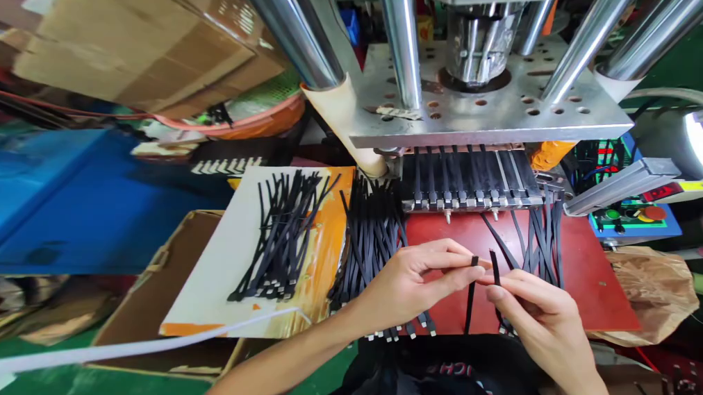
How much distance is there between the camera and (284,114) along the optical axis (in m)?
0.66

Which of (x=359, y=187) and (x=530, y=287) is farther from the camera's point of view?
(x=359, y=187)

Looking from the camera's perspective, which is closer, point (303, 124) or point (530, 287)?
point (530, 287)

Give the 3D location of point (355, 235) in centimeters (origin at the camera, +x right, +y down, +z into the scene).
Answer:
(1.0, 8.9, 40.7)

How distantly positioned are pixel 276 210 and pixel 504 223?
1.423 ft

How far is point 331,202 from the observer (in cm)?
46.9

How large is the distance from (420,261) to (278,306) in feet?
1.00

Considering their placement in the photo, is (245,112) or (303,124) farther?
(303,124)

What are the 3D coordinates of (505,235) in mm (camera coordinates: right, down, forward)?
(263, 90, 320)

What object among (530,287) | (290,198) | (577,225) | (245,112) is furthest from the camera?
(245,112)

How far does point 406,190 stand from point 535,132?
19.7cm

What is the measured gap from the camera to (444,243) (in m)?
0.20

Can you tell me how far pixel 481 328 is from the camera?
0.869 ft

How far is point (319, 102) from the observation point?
30.0 centimetres

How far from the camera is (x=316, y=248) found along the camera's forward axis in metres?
0.42

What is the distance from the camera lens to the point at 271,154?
0.65 m

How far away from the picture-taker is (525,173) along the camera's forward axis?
271mm

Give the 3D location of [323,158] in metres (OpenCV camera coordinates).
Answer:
(-0.102, -0.213, 0.998)

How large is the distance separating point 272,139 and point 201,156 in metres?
0.19

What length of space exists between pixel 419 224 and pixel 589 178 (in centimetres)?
41.6

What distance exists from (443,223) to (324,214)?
0.23m

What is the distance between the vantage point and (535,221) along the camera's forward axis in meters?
0.31

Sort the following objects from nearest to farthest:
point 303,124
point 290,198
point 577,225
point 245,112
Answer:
point 577,225
point 290,198
point 245,112
point 303,124
